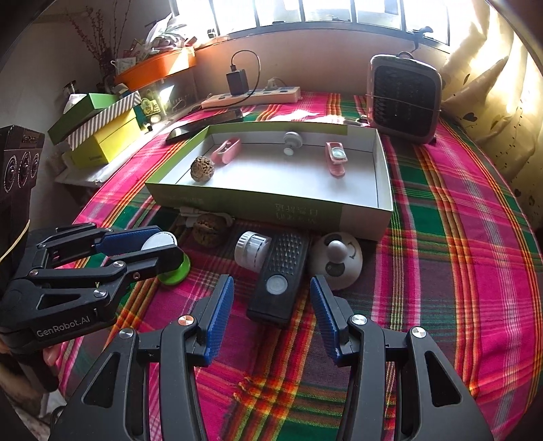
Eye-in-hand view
Tap the knob on its side farthest from the white cylinder at (252,249). Does it scoot left or right as the camera sees it?
=> left
If the white cylinder at (252,249) were pulled directly toward the knob, would it move to the right or left in the image?
=> right
